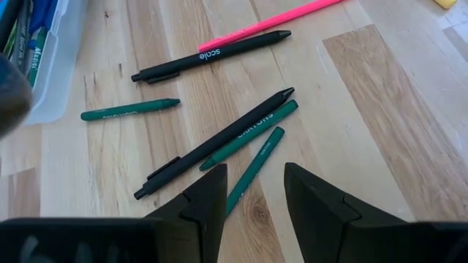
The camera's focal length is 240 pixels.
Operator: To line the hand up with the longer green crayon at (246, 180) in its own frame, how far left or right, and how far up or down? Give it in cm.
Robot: Left: 0.3 cm, down: 3.3 cm.
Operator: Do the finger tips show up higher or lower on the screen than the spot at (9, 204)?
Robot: Higher.
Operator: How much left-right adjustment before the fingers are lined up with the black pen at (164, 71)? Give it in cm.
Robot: Left: 7.3 cm.
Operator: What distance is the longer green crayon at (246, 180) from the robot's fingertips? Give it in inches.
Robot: About 2.4 in.
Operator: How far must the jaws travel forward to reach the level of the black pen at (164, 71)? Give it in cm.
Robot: About 11.7 cm.
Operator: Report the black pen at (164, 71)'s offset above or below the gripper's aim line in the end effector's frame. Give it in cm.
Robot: Up: 3.6 cm.
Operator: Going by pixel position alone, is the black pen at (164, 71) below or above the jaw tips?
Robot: Above.
